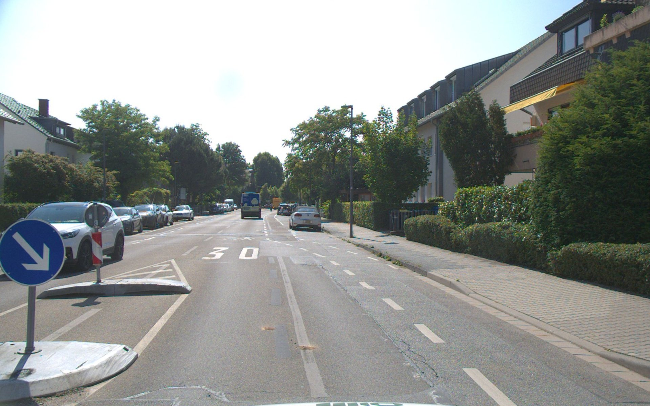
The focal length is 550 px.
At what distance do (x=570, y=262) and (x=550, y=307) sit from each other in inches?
100

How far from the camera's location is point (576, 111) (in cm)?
1204

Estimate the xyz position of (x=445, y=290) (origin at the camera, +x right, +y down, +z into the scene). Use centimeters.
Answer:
(226, 170, 1076)

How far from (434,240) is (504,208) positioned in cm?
438

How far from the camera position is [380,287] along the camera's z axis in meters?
10.9

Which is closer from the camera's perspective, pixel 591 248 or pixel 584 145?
pixel 591 248

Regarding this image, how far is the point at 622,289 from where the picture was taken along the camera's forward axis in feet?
30.7

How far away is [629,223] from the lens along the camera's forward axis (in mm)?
10243

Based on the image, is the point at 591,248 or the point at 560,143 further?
the point at 560,143

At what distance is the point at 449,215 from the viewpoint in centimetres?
2077

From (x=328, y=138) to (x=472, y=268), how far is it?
38078 mm

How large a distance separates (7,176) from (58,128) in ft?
20.2

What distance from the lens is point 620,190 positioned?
33.9 feet

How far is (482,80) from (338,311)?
27.4 meters

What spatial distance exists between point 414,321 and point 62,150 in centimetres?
4771

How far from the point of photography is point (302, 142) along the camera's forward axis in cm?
5036

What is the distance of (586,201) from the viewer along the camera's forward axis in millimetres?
10786

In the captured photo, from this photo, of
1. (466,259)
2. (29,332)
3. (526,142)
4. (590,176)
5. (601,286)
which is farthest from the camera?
(526,142)

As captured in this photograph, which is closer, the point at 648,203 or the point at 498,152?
the point at 648,203

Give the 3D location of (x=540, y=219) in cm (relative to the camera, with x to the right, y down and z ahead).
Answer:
(463, 41, 1204)

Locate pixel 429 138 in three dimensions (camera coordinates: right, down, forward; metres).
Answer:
(6.81, -4.01, 37.59)

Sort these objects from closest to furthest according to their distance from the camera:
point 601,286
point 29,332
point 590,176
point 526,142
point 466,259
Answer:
1. point 29,332
2. point 601,286
3. point 590,176
4. point 466,259
5. point 526,142

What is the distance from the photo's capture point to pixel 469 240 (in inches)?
632
